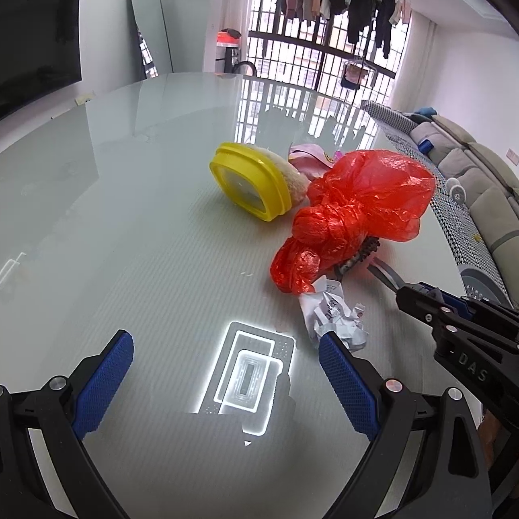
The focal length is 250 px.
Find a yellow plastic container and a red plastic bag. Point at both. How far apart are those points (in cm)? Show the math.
Yellow plastic container: pixel (247, 177), depth ≈ 16.0 cm
Red plastic bag: pixel (374, 193), depth ≈ 13.4 cm
Offset across the image ≈ 8.3 cm
Depth offset = 16.0 − 13.4 = 2.6 cm
Total distance = √(offset across the image² + depth offset²) = √(8.3² + 2.6²) = 8.7 cm
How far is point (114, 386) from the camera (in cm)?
8.7
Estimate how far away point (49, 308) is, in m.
0.144
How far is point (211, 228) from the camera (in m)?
0.207
